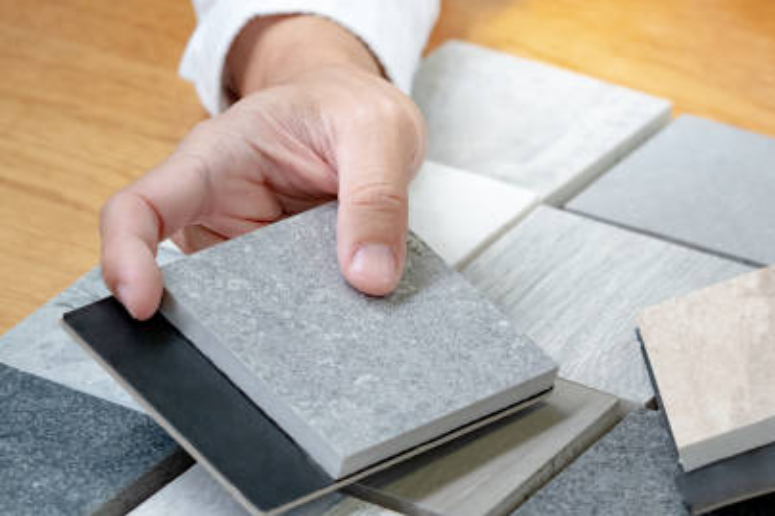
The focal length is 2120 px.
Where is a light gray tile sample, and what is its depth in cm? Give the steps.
Position in the image: (352, 342)
Opposite edges: (167, 288), (547, 388)
Apparent size = √((547 - 167)² + (388 - 288)²) = 393 px
Actual size ≈ 11.4 cm
Distance from the camera = focal length · actual size / apparent size = 2120 · 11.4 / 393 = 61.5 cm
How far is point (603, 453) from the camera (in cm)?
63.0
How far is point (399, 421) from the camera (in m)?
0.596
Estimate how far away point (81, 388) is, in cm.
65.2
